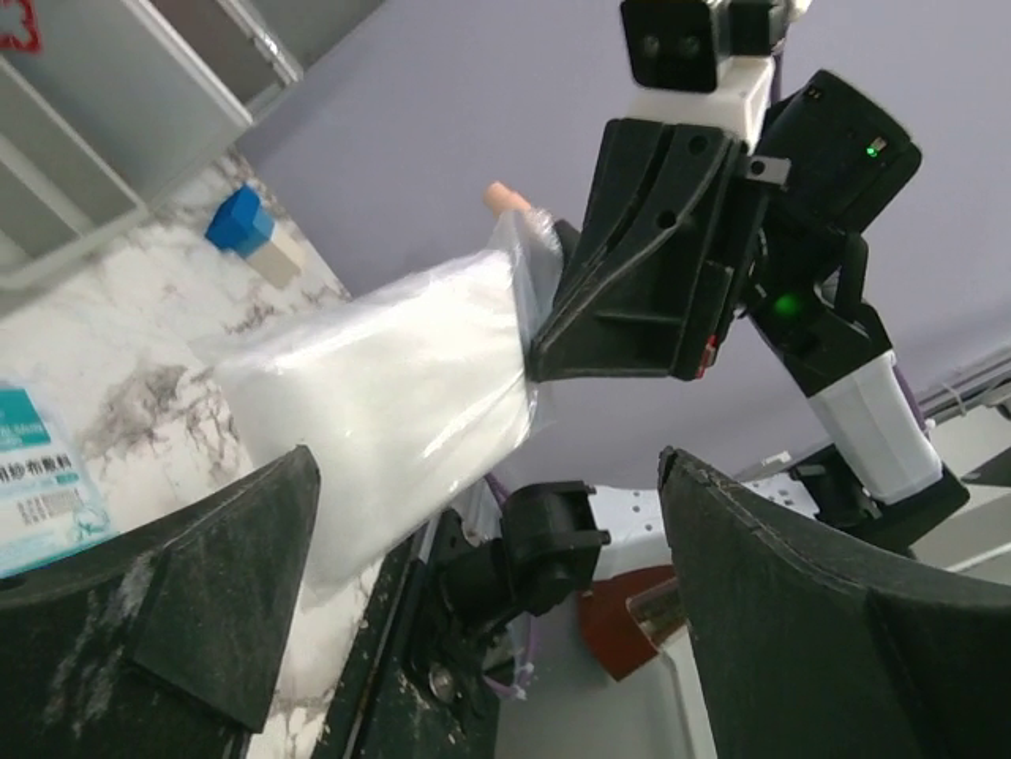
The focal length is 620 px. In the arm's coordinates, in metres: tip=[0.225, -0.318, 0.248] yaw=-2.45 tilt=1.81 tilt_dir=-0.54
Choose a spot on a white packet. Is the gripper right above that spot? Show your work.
White packet: at (402, 386)
Spot straight below the gripper: (373, 533)
Gap right in the picture ≈ -0.021 m (measured parallel to the ground, though from here the point appears right of the landing spot)
Gap up in the picture ≈ 0.021 m
Picture right, in the arm's axes = (cos(yaw), sin(yaw)) = (cos(-2.45), sin(-2.45)) = (-0.770, -0.638)
Picture up, in the arm's axes = (-sin(yaw), cos(yaw)) = (0.638, -0.770)
Move = gap right × picture right + gap up × picture up = -0.021 × (-0.770, -0.638) + 0.021 × (0.638, -0.770) = (0.030, -0.003) m
New position = tip + move = (0.225, -0.318) + (0.030, -0.003) = (0.255, -0.321) m
Distance to move = √(0.030² + (-0.003)²) = 0.030 m
Lined up (within 0.02 m)? 0.030 ≥ 0.02, so no
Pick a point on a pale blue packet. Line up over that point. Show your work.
Pale blue packet: at (54, 514)
Spot straight below the gripper: (373, 533)
Gap right in the picture ≈ -0.044 m
Gap up in the picture ≈ 0.104 m
Picture right, in the arm's axes = (cos(yaw), sin(yaw)) = (cos(-2.45), sin(-2.45)) = (-0.770, -0.638)
Picture up, in the arm's axes = (-sin(yaw), cos(yaw)) = (0.638, -0.770)
Move = gap right × picture right + gap up × picture up = -0.044 × (-0.770, -0.638) + 0.104 × (0.638, -0.770) = (0.100, -0.052) m
New position = tip + move = (0.225, -0.318) + (0.100, -0.052) = (0.325, -0.370) m
Distance to move = √(0.100² + (-0.052)²) = 0.113 m
Lined up before the move (within 0.02 m)? 0.113 ≥ 0.02, so no
